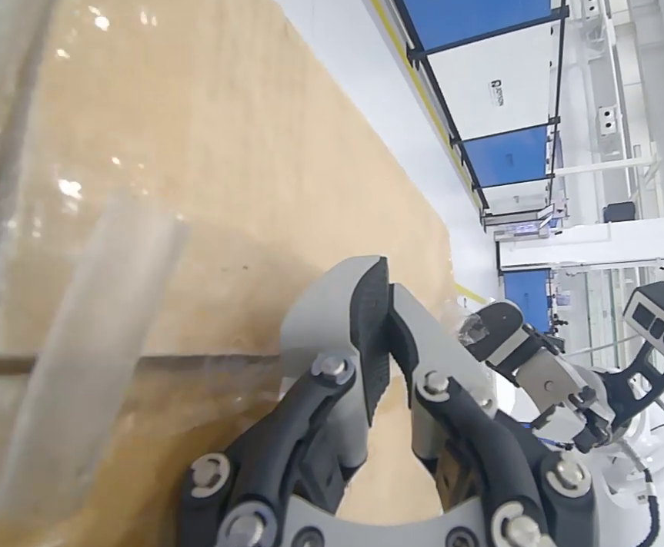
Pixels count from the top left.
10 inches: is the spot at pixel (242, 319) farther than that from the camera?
no
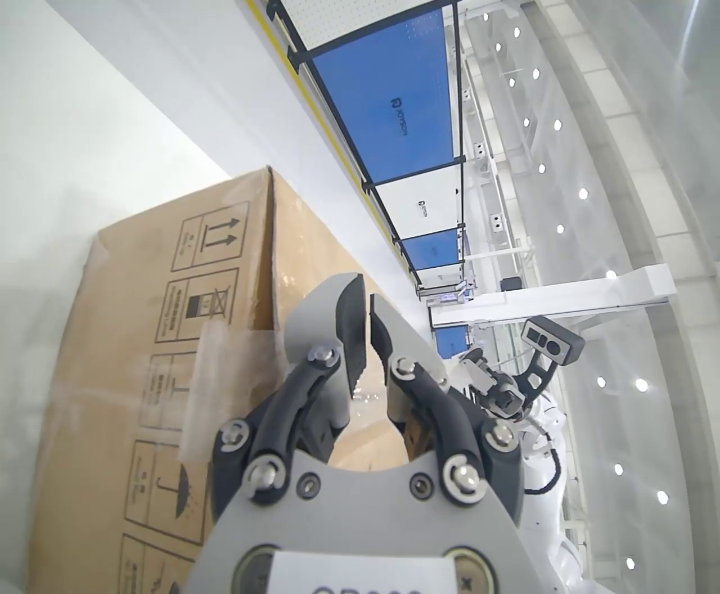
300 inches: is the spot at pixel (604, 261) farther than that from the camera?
no
